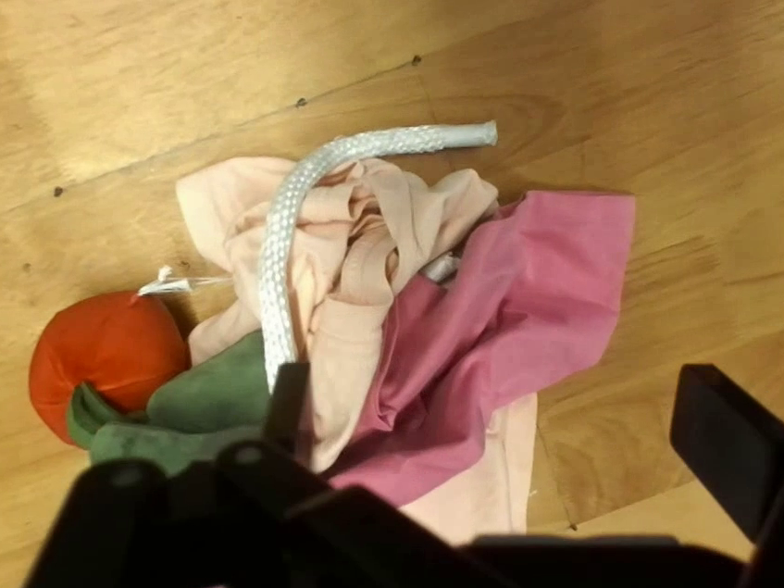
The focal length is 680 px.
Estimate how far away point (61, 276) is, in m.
0.388
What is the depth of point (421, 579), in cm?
8.0
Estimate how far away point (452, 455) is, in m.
0.321
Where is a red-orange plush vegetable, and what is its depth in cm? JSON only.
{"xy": [111, 343], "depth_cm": 33.6}
